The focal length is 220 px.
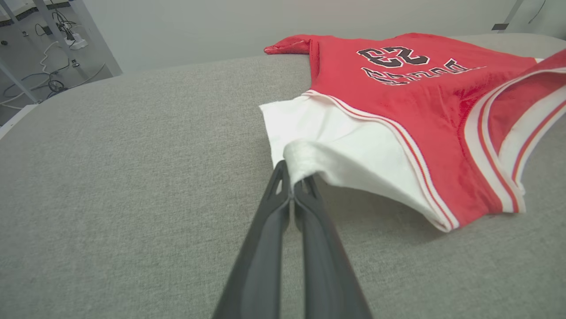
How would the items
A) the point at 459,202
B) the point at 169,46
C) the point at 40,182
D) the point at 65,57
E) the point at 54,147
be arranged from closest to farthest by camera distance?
1. the point at 459,202
2. the point at 40,182
3. the point at 54,147
4. the point at 169,46
5. the point at 65,57

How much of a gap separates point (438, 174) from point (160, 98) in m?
0.302

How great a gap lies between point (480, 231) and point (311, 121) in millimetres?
149

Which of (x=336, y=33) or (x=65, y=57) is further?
(x=65, y=57)

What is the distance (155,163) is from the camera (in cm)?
19.4

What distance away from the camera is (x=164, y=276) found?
136 millimetres

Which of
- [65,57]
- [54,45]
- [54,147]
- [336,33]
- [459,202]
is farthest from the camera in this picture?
[54,45]

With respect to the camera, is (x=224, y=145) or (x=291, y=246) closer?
(x=291, y=246)

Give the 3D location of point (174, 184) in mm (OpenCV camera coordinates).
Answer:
(-89, 27, 178)

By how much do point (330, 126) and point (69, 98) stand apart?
37.3 centimetres

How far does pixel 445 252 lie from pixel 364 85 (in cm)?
17.5

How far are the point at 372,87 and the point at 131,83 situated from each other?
32.6 cm

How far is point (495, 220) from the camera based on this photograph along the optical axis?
0.155m

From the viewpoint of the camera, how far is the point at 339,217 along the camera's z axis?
0.158 meters

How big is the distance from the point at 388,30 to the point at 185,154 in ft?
2.201

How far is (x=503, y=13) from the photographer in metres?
0.636

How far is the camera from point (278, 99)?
251mm

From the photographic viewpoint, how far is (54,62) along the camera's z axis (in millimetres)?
1219

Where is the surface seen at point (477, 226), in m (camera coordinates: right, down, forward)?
(0.145, 0.054, 0.153)

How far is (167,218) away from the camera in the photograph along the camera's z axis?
160 millimetres

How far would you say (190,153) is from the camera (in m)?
0.200

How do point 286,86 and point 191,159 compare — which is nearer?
point 191,159

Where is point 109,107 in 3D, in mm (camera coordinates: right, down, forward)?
(-214, -56, 261)
